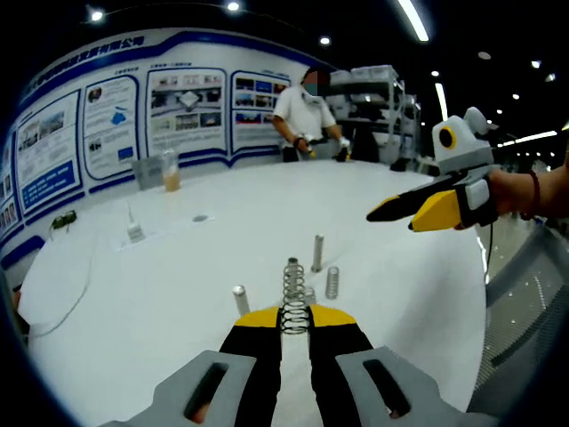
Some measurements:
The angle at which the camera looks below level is 23 degrees.
